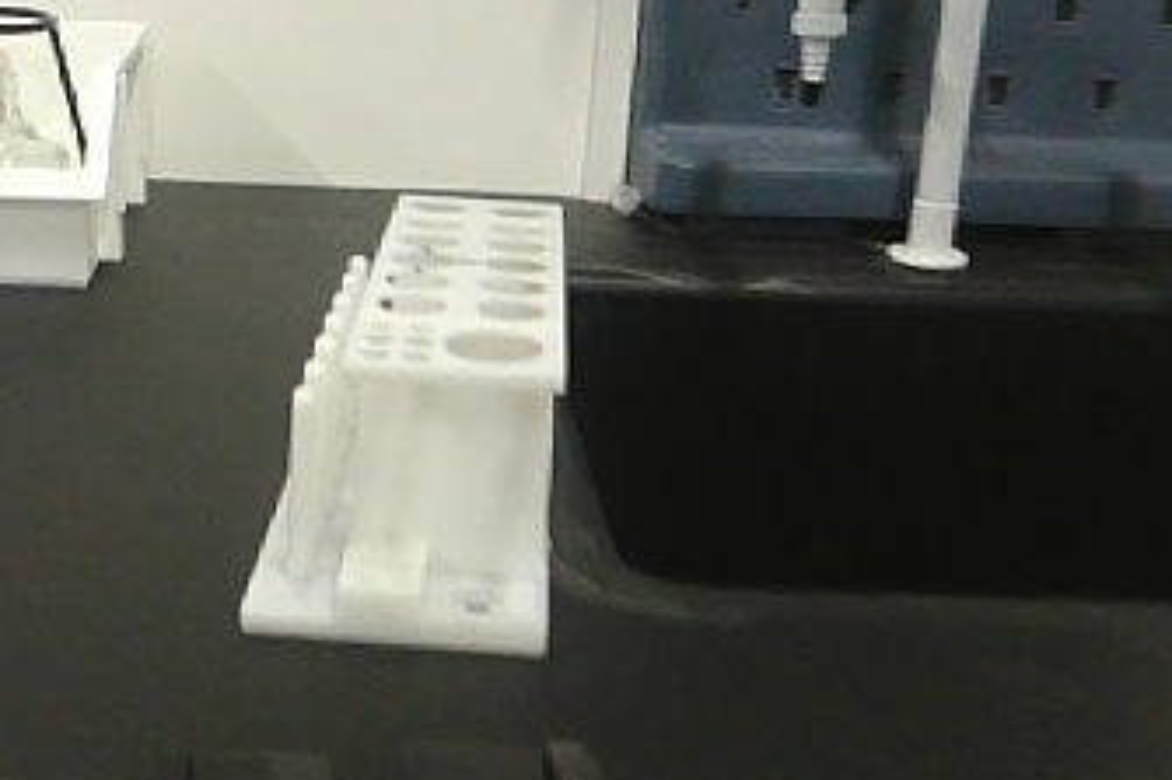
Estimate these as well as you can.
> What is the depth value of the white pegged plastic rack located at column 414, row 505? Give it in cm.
Roughly 56.6 cm
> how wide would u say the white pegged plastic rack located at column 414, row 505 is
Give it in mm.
Roughly 88 mm
